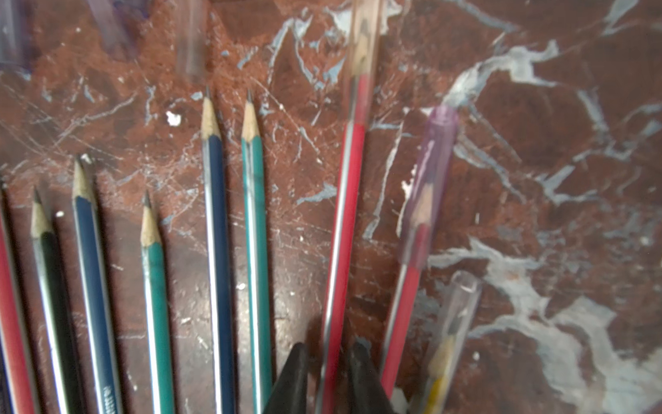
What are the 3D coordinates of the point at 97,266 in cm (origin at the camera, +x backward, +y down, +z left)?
(-10.6, 2.2, 9.3)

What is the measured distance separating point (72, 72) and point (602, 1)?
0.189 metres

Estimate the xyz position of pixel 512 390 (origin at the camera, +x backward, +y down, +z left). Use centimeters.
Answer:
(-9.2, 5.6, -6.0)

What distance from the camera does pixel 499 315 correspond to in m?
0.091

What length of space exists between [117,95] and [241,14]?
58 mm

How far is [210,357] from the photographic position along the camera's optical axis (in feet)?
0.347

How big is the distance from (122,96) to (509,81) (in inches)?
5.55

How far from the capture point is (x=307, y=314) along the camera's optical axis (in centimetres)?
9.9

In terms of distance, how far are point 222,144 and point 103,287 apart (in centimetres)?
7.3

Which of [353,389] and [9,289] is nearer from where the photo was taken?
[353,389]

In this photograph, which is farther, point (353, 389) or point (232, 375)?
point (232, 375)

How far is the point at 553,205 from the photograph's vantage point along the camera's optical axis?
0.284ft

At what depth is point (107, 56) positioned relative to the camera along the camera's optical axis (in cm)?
10.4

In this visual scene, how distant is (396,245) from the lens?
94mm

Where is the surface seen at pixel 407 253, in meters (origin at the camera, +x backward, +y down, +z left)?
(-0.093, 0.015, -0.026)

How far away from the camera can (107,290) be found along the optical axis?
0.108 meters

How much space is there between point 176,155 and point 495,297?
12.3 cm

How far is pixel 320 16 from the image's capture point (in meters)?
0.093

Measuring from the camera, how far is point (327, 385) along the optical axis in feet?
0.316

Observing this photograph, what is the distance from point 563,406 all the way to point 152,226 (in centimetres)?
15.3

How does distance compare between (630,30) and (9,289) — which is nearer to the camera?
(630,30)
